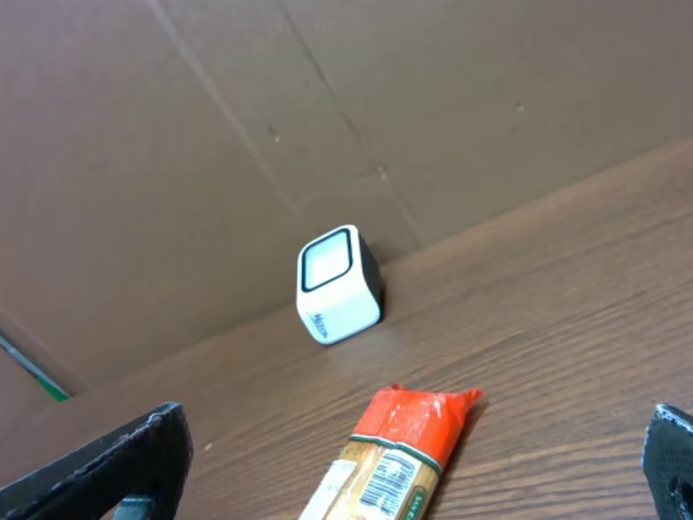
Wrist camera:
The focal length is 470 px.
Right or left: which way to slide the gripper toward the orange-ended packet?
Left.
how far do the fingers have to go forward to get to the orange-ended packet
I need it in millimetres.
Approx. 137 millimetres.
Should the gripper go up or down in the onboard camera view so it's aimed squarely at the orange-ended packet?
Down.
